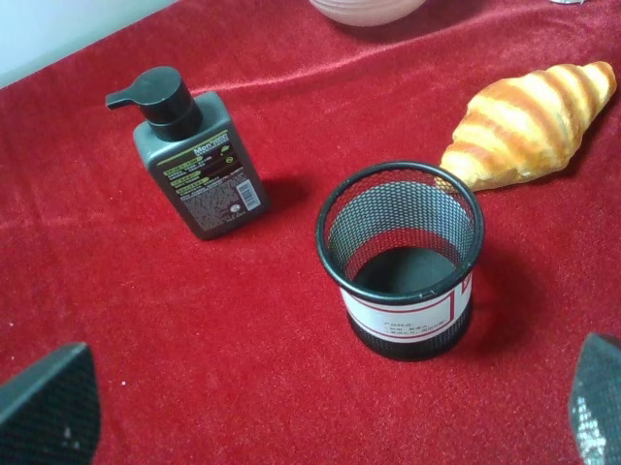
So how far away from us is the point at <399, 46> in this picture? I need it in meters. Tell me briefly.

0.54 meters from the camera.

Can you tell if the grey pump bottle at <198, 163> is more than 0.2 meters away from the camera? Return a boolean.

true

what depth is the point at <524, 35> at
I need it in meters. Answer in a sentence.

Its depth is about 0.52 meters.

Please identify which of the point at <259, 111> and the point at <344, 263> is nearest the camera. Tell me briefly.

the point at <344, 263>

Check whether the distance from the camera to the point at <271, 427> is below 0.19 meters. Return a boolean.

false

